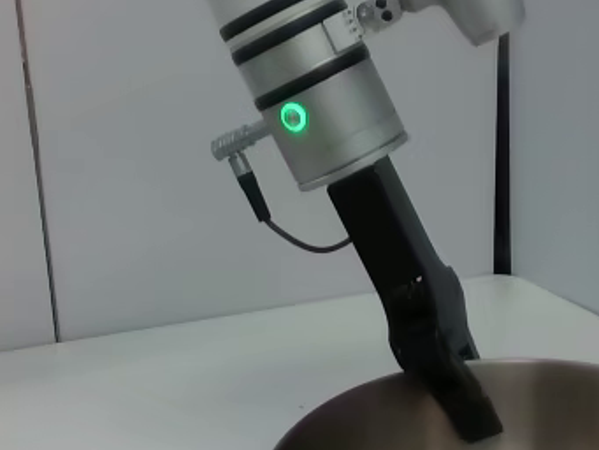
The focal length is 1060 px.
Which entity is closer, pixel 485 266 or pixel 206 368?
pixel 206 368

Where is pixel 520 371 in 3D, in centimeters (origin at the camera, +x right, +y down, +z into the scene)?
(11.1, 7.3, 53.0)

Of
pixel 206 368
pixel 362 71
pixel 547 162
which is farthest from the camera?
pixel 547 162

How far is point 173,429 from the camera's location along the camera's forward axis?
0.692 m

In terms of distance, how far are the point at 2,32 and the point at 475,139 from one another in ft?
1.359

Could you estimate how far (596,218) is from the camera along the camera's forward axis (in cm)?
85.7

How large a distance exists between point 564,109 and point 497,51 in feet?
0.310

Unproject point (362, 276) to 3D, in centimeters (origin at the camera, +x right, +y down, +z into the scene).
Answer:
(5.6, 4.6, 94.3)

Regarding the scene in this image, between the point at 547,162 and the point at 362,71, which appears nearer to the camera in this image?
the point at 362,71

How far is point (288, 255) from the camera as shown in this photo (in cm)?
91.2

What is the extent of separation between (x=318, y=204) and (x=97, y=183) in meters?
0.190

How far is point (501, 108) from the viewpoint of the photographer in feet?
3.134

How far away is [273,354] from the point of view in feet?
2.672

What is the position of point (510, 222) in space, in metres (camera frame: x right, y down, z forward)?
(0.195, -0.002, 0.983)

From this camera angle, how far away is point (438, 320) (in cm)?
49.0

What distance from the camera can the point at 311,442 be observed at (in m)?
0.487

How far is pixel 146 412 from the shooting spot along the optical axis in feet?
2.367

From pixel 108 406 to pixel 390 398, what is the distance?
282 mm

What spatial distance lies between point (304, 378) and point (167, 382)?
10.0cm

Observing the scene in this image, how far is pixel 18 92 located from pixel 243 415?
0.983 feet

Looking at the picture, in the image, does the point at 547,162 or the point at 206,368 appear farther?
the point at 547,162

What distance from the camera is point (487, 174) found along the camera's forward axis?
38.02 inches

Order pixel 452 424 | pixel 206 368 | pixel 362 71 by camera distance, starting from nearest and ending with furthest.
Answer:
pixel 362 71 → pixel 452 424 → pixel 206 368
